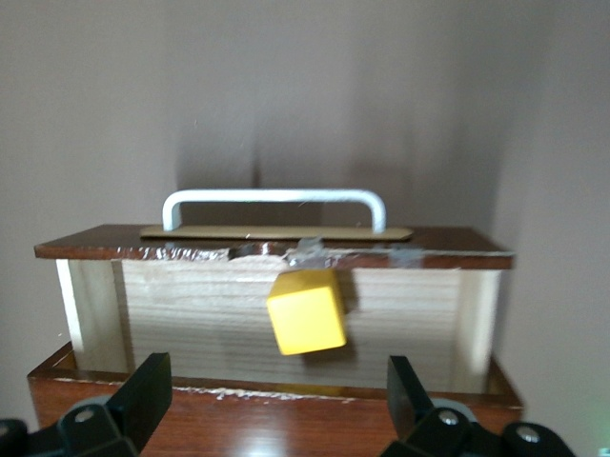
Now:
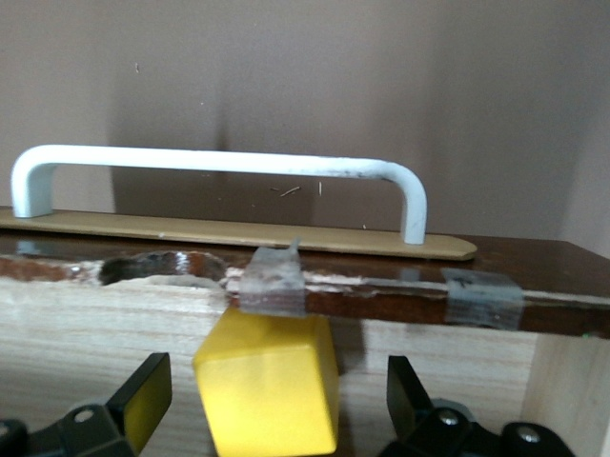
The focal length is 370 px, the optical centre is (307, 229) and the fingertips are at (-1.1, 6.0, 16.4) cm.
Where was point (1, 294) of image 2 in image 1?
[137, 277]
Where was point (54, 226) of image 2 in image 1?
[188, 234]
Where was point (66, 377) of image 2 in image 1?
[177, 327]
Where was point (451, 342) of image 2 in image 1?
[409, 289]
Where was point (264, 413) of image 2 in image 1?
[305, 326]
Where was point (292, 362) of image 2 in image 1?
[319, 297]
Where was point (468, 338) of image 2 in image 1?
[419, 286]
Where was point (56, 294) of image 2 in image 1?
[171, 276]
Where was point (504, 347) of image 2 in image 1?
[441, 290]
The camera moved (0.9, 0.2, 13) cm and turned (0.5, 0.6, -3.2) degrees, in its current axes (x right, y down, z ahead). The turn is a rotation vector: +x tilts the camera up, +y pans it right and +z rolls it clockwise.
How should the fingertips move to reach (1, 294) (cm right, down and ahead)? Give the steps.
Same point in image 1: (137, 277)
Lens distortion: small
Corrected for the turn = (137, 277) rotated by (-0.5, -0.6, 3.2) degrees = (130, 271)
Disparity in x = 130 - 1 = 129 px
Pixels from centre = 130 - 307 = -177 px
Depth = (focal length * move right - pixels from centre * move ahead) / disparity = (370 * 0.9 - (-177) * 13) / 129 = (333 - (-2301)) / 129 = 2634 / 129 = 20.4 cm
Right of the camera: about -17.1 cm
Down from the camera: about 3.6 cm
From the fingertips = (right, down, depth) - fingertips = (-17.1, 3.6, 20.4) - (-1.1, 6.0, 16.4) = (-16.0, -2.4, 4.0) cm
Between the fingers? no
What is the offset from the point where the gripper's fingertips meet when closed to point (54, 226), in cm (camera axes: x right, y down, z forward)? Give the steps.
Same point in image 1: (188, 234)
Lens distortion: small
Corrected for the turn = (188, 234) rotated by (-0.5, -0.6, 3.2) degrees = (184, 230)
Disparity in x = 184 - 54 = 130 px
Pixels from centre = 184 - 307 = -123 px
Depth = (focal length * move right - pixels from centre * move ahead) / disparity = (370 * 0.9 - (-123) * 13) / 130 = (333 - (-1599)) / 130 = 1932 / 130 = 14.9 cm
Right of the camera = (x - centre x) * depth / focal length = (54 - 307) * 14.9 / 370 = -10.2 cm
Down from the camera = (y - centre y) * depth / focal length = (226 - 229) * 14.9 / 370 = -0.1 cm
From the fingertips = (right, down, depth) - fingertips = (-10.2, -0.1, 14.9) - (-1.1, 6.0, 16.4) = (-9.1, -6.1, -1.5) cm
Between the fingers? no
